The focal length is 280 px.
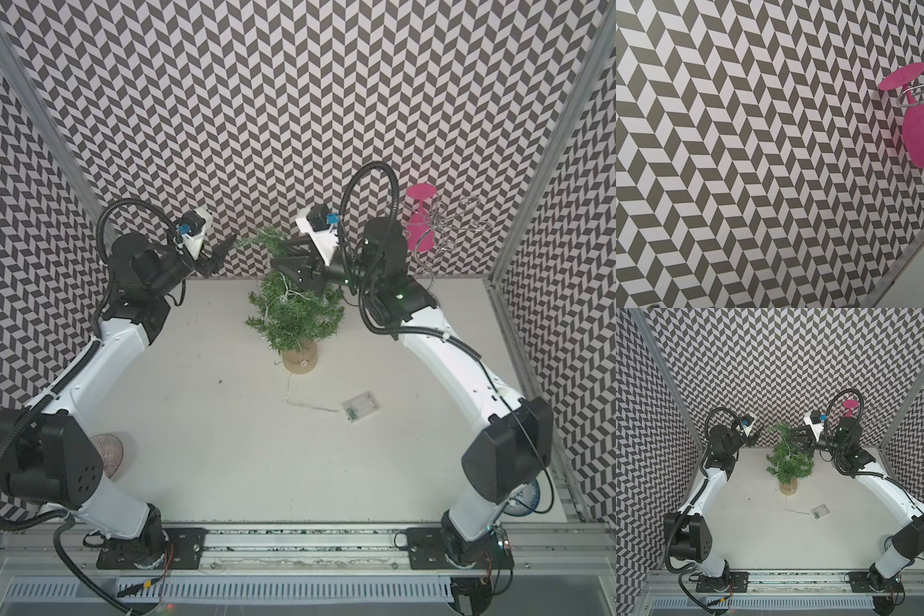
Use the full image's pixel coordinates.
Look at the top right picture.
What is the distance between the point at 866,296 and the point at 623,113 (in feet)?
1.81

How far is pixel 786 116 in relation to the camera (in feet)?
1.49

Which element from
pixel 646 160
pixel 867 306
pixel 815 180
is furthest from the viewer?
pixel 867 306

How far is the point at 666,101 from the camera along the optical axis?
0.35 meters

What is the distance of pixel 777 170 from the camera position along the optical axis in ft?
1.49

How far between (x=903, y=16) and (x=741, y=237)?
500 millimetres

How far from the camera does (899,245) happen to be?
63.4cm

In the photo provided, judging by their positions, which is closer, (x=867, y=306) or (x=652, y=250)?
(x=652, y=250)

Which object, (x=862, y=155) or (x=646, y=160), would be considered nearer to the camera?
(x=646, y=160)

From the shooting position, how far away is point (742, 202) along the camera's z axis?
426mm

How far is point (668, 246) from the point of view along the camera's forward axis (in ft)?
1.21

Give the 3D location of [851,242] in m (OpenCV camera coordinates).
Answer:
(0.150, 0.158, 0.559)

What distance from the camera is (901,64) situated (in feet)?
1.93

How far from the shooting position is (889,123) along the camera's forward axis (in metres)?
0.58

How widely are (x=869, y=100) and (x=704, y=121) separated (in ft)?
1.08

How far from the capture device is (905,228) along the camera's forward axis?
0.64 meters

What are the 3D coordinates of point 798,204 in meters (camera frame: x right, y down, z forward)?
(0.046, 0.081, 0.485)

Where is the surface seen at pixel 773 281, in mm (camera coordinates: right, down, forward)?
(3, 200, 471)

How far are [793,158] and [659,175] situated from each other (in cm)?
22.0

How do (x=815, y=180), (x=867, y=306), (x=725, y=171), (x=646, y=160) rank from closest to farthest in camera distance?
(x=646, y=160), (x=725, y=171), (x=815, y=180), (x=867, y=306)

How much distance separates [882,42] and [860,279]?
429 millimetres

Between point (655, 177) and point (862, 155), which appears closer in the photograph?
point (655, 177)

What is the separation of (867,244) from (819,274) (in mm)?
125
